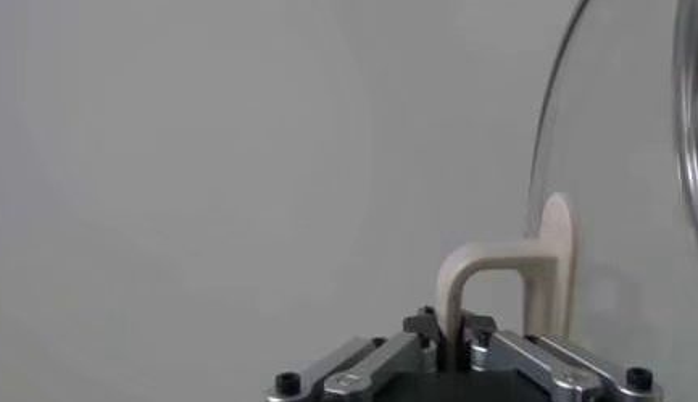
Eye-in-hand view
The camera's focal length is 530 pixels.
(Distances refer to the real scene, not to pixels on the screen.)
pixel [5, 365] to pixel [392, 96] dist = 598 mm
dist pixel [2, 192] to pixel [274, 26] = 388 mm
farther of pixel [5, 365] and pixel [274, 26] = Pixel [5, 365]
front-most of pixel [12, 370], pixel [345, 255] = Pixel [345, 255]
pixel [392, 96] depth value = 566 mm
pixel [245, 268] camera distance = 637 mm
pixel [2, 192] distance from viewpoint = 682 mm
